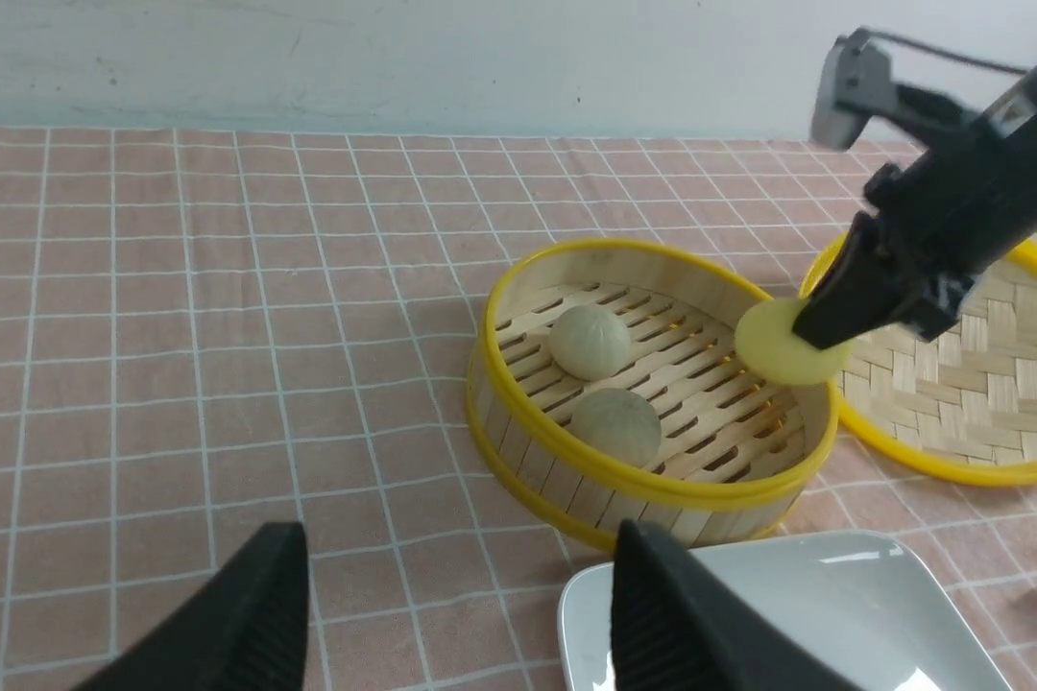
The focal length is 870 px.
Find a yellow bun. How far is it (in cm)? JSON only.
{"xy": [779, 356], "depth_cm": 51.2}
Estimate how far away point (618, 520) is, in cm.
48.3
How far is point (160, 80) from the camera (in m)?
0.711
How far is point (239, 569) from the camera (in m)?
0.098
